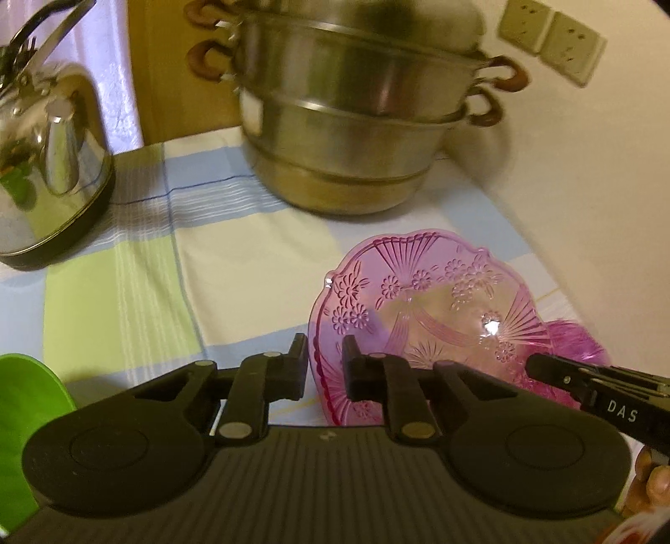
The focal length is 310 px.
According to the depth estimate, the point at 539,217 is 39.2 cm from the camera.
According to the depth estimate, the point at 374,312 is 20.7 cm from the camera.
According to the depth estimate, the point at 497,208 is 45.0 cm from the camera.
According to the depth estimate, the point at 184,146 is 41.3 cm from the camera.
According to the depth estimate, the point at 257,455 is 5.2 cm from the camera.
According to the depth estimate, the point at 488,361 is 19.8 cm from the camera.
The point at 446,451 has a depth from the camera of 5.2 cm.
